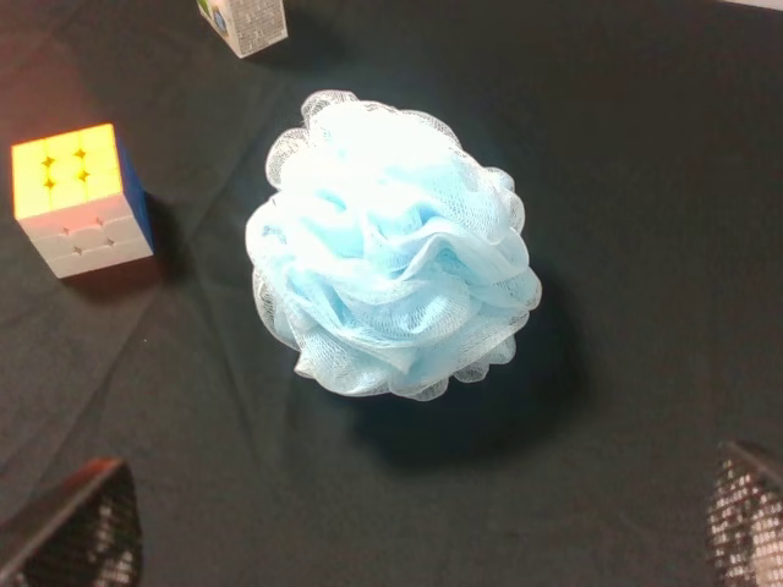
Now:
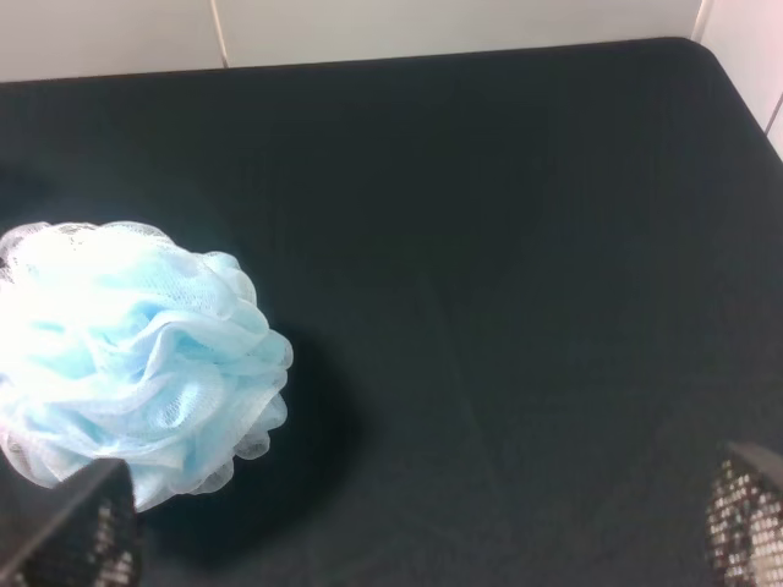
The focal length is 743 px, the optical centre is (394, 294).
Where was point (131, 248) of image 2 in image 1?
[426, 145]
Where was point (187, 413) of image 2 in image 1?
[429, 325]
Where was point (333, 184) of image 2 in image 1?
[631, 123]
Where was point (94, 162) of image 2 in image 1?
[399, 36]
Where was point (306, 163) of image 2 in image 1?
[608, 92]
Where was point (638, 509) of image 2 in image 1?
out of view
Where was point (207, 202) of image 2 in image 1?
[494, 107]
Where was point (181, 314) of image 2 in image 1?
[454, 227]
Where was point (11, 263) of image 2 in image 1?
[311, 125]
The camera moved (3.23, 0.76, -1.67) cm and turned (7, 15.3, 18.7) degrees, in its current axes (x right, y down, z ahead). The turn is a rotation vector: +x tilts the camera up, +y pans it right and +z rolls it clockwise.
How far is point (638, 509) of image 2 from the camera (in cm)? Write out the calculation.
Match in image 1: out of view, so can't triangulate
Estimated depth ≈ 39.2 cm
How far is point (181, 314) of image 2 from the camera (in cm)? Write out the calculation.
Match in image 1: (454, 227)
Lens distortion: small
With the camera's turn undone = (454, 227) rotated by (-7, -15.3, -18.7) degrees = (247, 333)
Shift in x = 247 - 181 = 66 px
Pixels from centre = 247 - 394 = -147 px
Depth = (focal length · move right - pixels from centre · move ahead) / shift = (743 · 3.23 - (-147) · (-1.67)) / 66 = (2399.89 - 245.49) / 66 = 2154.4 / 66 = 32.6 cm
